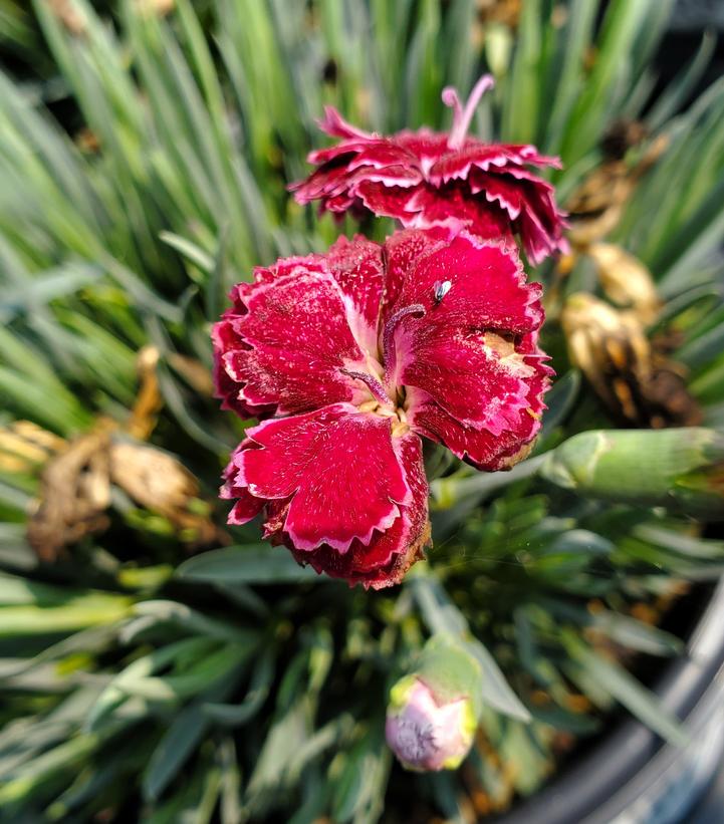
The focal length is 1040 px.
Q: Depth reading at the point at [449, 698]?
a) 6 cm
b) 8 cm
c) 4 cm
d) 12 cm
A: d) 12 cm
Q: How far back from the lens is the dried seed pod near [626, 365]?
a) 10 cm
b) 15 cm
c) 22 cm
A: b) 15 cm
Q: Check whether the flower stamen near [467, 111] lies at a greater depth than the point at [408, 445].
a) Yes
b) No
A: a) Yes
